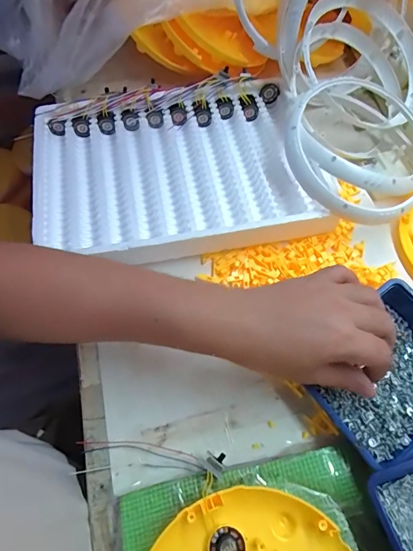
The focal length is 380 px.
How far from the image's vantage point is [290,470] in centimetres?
34.5

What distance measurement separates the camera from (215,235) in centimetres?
41.5

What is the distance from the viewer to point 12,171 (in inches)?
37.13

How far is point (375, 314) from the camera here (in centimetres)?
30.3

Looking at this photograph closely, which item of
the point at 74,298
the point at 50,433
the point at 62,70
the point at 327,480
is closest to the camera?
the point at 74,298

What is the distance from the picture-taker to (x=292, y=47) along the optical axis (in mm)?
490

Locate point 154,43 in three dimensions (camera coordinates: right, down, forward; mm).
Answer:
(-76, -337, 557)

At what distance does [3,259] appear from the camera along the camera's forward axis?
300 mm

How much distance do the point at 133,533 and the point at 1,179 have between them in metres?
0.891

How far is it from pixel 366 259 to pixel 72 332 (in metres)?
0.335

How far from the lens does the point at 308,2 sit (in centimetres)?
47.8

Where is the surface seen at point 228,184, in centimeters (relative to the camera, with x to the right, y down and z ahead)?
(2.7, -11.3, 47.2)

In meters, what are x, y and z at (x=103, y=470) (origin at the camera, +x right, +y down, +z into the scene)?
(-0.095, 0.181, 0.355)

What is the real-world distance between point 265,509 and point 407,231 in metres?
0.342

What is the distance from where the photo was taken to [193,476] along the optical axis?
34.1cm

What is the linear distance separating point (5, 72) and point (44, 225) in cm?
67.8

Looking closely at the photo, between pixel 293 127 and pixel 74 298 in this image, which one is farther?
pixel 293 127

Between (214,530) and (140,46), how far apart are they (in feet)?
1.969

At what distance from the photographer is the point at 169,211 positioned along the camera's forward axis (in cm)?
45.3

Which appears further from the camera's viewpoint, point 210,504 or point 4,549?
point 210,504

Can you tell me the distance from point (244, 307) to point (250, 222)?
0.486ft

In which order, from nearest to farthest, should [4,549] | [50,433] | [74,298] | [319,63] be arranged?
[4,549] < [74,298] < [50,433] < [319,63]

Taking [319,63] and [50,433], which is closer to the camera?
[50,433]
